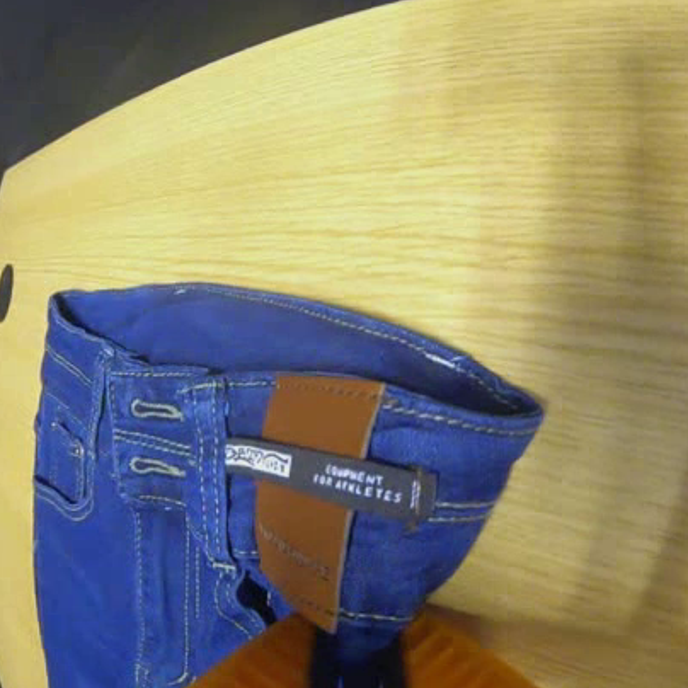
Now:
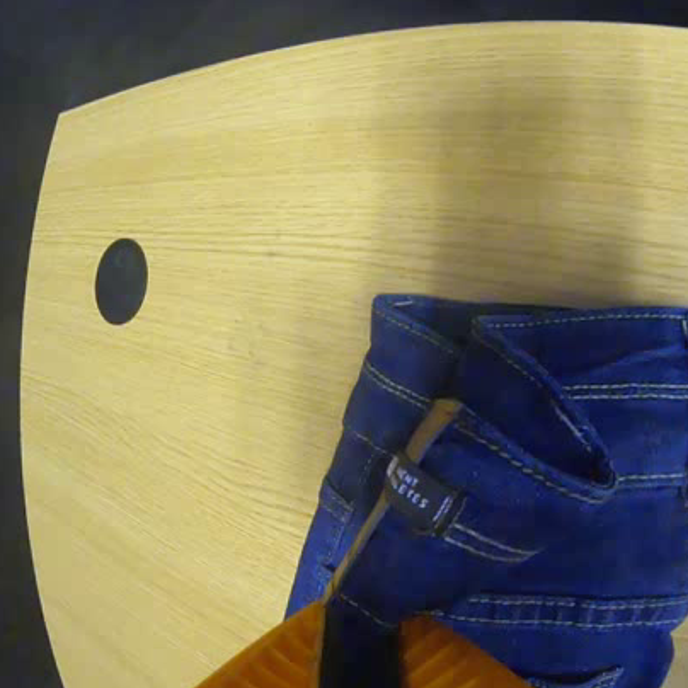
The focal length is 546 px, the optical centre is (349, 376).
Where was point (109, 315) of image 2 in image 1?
[2, 318]
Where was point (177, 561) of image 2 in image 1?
[11, 491]
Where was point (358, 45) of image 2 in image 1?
[109, 120]
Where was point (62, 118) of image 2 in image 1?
[6, 174]
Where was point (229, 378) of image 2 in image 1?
[30, 356]
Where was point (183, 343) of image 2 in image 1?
[21, 334]
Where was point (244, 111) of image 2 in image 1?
[63, 175]
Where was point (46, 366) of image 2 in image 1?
out of view
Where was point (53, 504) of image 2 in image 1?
out of view
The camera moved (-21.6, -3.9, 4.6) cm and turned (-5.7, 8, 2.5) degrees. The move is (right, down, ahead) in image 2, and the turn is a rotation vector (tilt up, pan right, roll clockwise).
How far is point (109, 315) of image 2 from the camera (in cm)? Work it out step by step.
Match in image 1: (2, 318)
Lens distortion: too large to triangulate
Depth by eye ≈ 31.0 cm
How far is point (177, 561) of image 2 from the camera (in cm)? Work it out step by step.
Match in image 1: (11, 491)
Lens distortion: too large to triangulate
Depth by eye ≈ 29.0 cm
